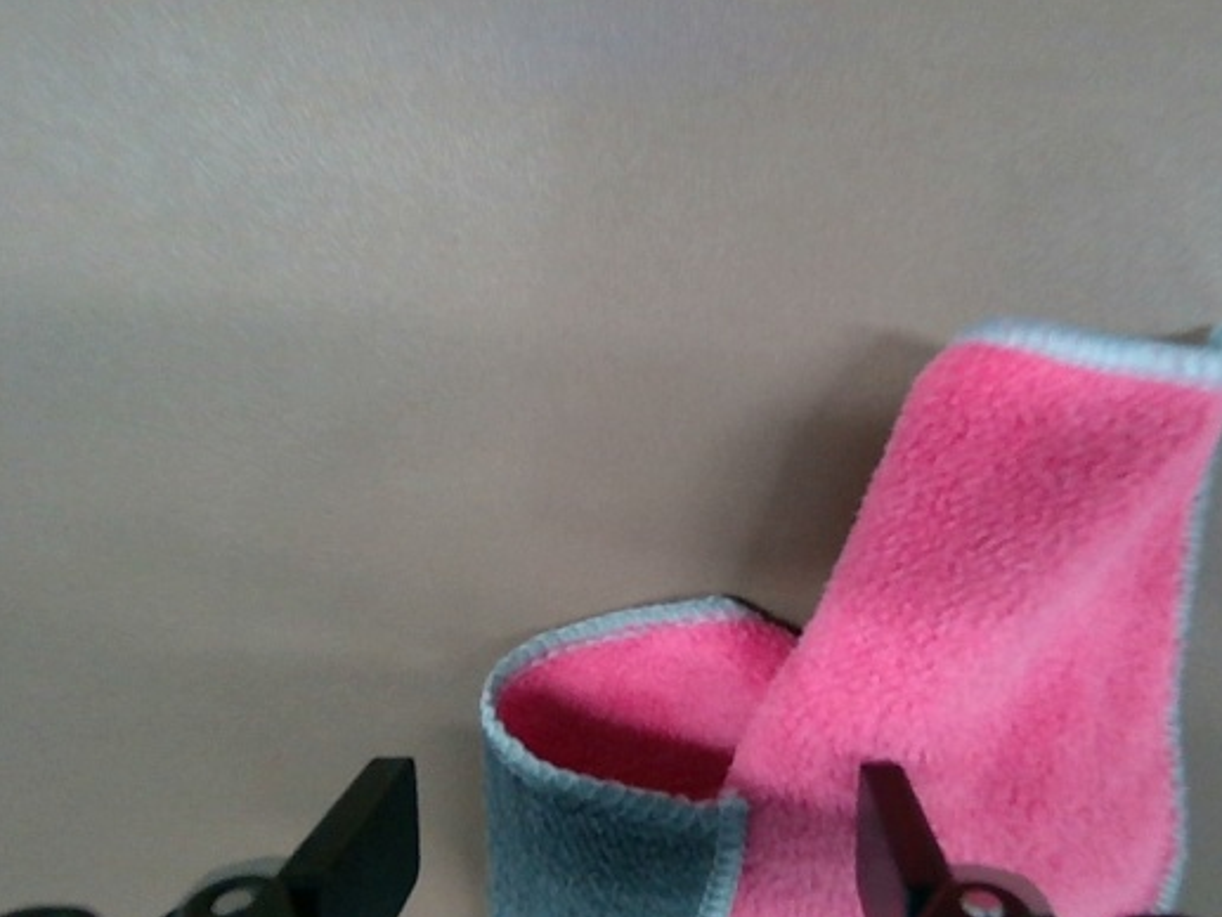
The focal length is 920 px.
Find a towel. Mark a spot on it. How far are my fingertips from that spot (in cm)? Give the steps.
Where the fingertips would meet: pixel (645, 795), depth ≈ 16.4 cm
Towel: pixel (677, 748), depth ≈ 18.4 cm
Forward = object depth - fingertip depth = 18.4 - 16.4 = 2.0 cm
Right of the fingertips ≈ 0.5 cm
Down from the fingertips ≈ -0.2 cm
Total distance = √(forward² + right² + down²) = √(2.0² + 0.5² + (-0.2)²) = 2.1 cm
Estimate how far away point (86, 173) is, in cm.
17.2
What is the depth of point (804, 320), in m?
0.174
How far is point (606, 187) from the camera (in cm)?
17.0
